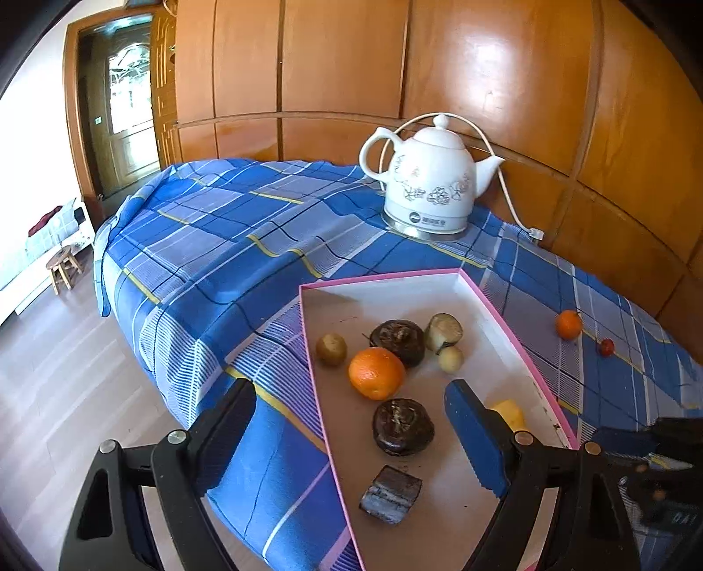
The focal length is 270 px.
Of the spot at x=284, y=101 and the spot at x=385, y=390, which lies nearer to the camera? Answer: spot at x=385, y=390
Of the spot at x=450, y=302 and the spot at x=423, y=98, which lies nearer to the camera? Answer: spot at x=450, y=302
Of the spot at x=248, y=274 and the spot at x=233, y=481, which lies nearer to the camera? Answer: spot at x=233, y=481
